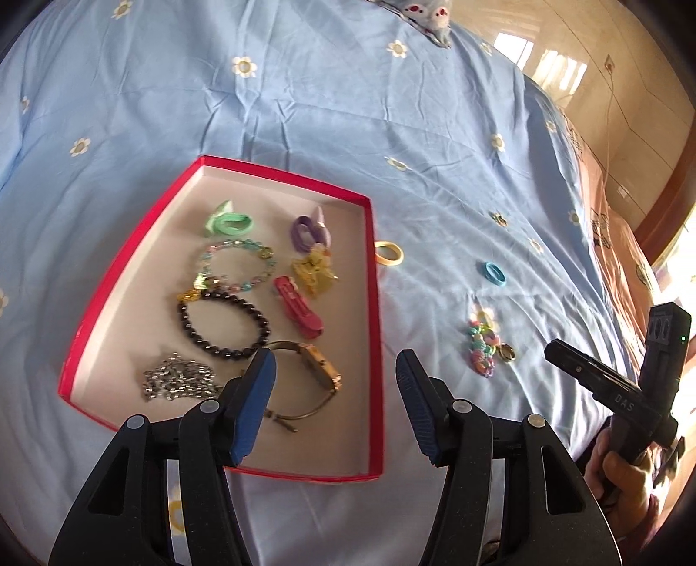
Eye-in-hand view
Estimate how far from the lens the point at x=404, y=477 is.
I'd say 14.8 centimetres.
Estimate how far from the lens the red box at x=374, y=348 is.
I'd say 19.4 centimetres.
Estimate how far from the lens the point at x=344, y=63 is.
I'd say 38.5 centimetres.
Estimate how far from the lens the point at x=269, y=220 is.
I'd say 26.6 centimetres.
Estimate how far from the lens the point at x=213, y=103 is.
I'd say 33.9 centimetres.
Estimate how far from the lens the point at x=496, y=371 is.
I'd say 22.4 centimetres.
